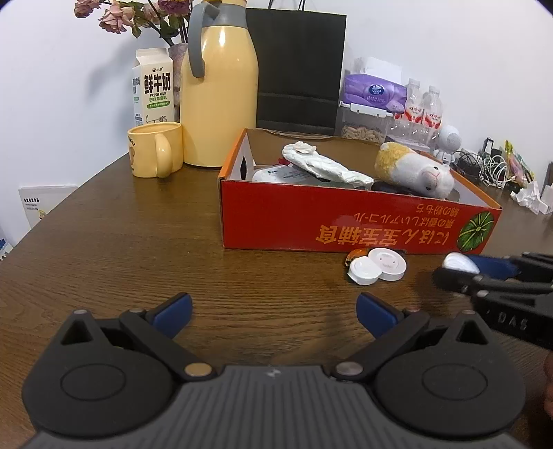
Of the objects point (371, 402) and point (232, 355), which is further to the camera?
point (232, 355)

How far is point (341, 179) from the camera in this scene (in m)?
0.22

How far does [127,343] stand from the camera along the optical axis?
7.9 centimetres

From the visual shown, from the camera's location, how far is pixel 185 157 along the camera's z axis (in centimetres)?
42.2

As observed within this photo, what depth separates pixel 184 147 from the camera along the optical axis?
412 mm

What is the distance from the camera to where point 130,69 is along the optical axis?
520 mm

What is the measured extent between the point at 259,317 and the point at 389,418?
0.14 m

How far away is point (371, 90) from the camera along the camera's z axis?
0.44m

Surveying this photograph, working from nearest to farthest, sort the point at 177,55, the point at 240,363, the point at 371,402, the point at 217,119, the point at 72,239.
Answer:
the point at 371,402
the point at 240,363
the point at 72,239
the point at 217,119
the point at 177,55

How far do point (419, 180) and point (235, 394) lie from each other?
0.999 ft

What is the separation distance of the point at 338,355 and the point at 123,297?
168mm

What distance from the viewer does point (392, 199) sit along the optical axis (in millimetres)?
210

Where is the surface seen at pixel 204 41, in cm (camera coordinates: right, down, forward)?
(-10.9, -29.4, 31.2)

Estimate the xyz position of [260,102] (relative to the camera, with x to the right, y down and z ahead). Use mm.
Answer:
(-30, -272, 496)

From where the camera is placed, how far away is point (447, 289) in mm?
165

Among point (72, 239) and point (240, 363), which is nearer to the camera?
point (240, 363)

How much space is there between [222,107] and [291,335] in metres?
0.35

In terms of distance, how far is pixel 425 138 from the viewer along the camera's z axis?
1.877 feet

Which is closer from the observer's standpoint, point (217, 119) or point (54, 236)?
point (54, 236)

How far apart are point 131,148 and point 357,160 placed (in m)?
0.38

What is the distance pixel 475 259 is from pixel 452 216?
5.7 cm

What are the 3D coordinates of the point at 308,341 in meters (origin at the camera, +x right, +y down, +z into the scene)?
(0.023, 0.075, 0.163)

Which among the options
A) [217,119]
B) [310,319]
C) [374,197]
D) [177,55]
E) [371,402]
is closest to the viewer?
[371,402]
